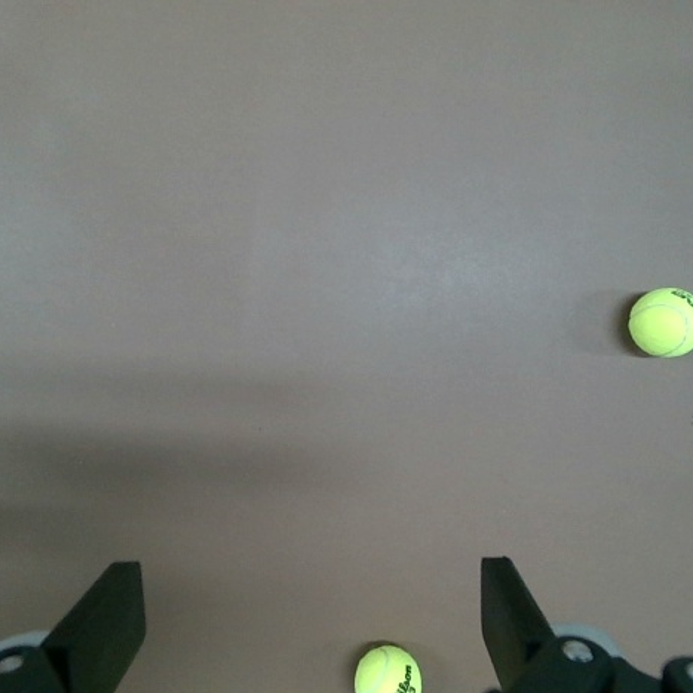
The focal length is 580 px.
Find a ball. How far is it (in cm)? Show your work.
Location: (668, 318)
Edge pixels: (668, 288), (668, 356)
Size in pixels = 356 − 288 = 68 px
True size ≈ 6.4 cm
Distance from the camera = focal length × true size / size in pixels = 580 × 6.4 / 68 = 54.6 cm
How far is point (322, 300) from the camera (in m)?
0.57
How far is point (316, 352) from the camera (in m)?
0.58
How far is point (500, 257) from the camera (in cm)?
56.9
